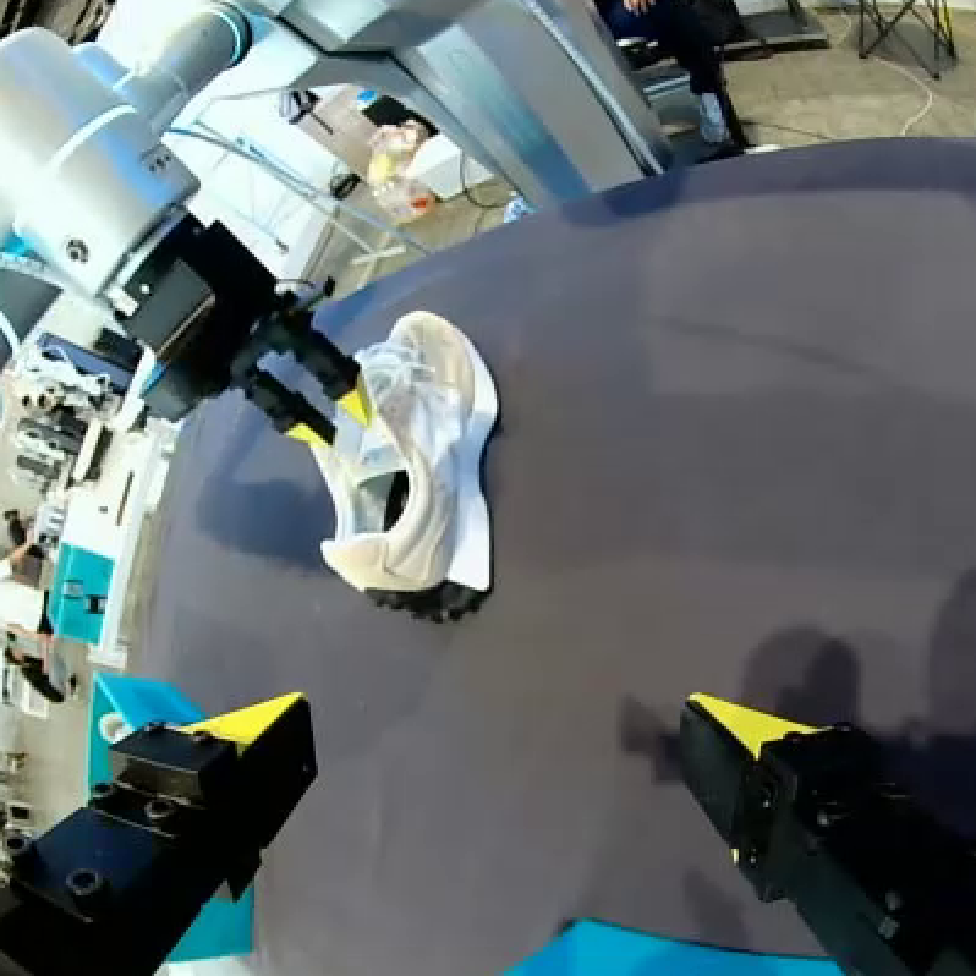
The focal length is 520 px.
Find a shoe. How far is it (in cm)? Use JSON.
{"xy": [446, 539], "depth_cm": 37.5}
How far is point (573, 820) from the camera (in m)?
0.296
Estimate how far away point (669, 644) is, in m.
0.304
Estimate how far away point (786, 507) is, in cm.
28.6
